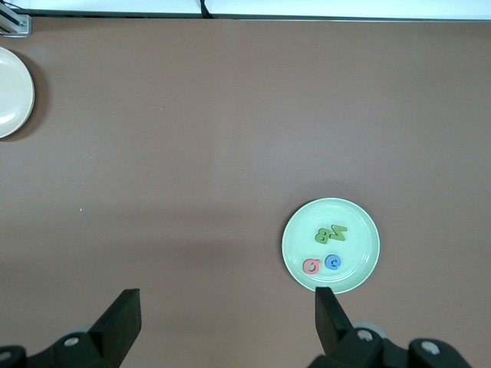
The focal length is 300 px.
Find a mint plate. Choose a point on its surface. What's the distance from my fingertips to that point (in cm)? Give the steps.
Where the fingertips would meet: at (227, 293), depth: about 16.4 cm
Mint plate: at (331, 209), depth: about 62.4 cm
Forward = object depth - fingertip depth = 62.4 - 16.4 = 46.0 cm
Right of the fingertips: about 18.7 cm
Down from the fingertips: about -0.8 cm
Total distance = sqrt(forward^2 + right^2 + down^2) = sqrt(46.0^2 + 18.7^2 + (-0.8)^2) = 49.7 cm
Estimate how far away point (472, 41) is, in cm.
60.8
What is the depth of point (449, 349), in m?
0.10
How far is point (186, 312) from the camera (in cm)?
64.1
